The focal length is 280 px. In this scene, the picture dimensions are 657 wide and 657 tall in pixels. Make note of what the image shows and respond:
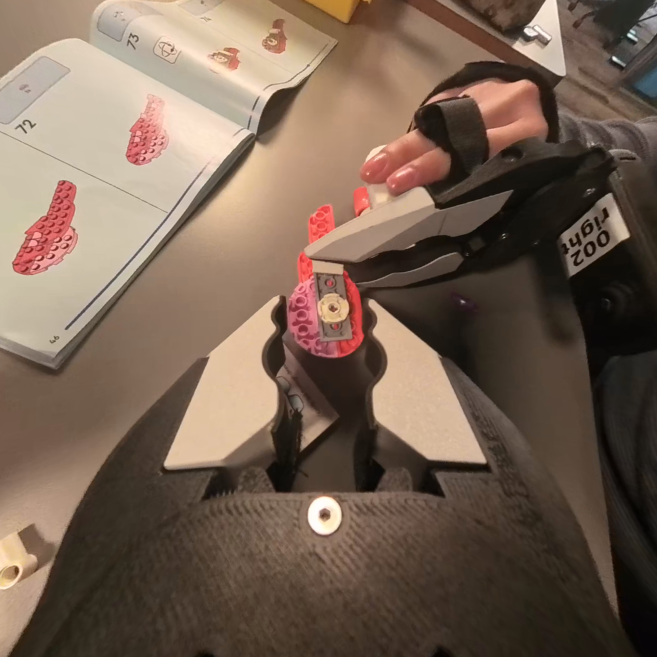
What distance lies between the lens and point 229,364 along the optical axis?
0.295 ft

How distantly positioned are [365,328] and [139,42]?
25.7cm

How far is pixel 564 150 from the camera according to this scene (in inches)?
4.78

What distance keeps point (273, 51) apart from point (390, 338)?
308 mm

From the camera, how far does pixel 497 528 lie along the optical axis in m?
0.052

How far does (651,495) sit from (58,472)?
40.8 cm

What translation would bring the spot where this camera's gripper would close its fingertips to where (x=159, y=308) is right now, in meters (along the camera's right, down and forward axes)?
(-0.090, 0.004, -0.005)

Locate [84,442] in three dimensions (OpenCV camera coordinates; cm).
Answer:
(-10.5, 4.9, 11.9)

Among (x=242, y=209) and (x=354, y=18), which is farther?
(x=354, y=18)

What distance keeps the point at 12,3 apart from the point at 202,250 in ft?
0.754

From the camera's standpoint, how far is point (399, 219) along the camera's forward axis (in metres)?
0.128

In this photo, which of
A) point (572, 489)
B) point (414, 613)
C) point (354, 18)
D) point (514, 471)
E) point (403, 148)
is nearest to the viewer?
point (414, 613)

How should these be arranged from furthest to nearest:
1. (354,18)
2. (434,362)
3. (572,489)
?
(354,18) → (572,489) → (434,362)

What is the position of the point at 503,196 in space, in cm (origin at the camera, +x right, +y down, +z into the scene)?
(8.3, -6.3, 13.2)

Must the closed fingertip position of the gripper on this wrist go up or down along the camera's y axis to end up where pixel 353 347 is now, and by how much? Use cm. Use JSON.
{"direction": "down", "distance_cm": 2.5}

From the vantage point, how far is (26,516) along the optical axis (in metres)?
0.106

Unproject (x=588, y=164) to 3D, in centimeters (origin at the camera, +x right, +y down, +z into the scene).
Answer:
(12.4, -7.8, 13.2)

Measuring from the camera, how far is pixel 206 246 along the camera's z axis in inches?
6.59

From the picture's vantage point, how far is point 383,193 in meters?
0.140

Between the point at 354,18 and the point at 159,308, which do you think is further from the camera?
the point at 354,18

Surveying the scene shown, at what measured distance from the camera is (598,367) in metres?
0.345

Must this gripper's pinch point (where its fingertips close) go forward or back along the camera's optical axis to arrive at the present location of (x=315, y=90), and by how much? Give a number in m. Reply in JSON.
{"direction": "forward", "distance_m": 0.100}

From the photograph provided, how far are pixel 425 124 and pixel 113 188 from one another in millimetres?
176

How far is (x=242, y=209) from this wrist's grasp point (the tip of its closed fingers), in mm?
92

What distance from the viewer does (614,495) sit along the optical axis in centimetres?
26.3

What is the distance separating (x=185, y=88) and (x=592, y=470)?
392 millimetres
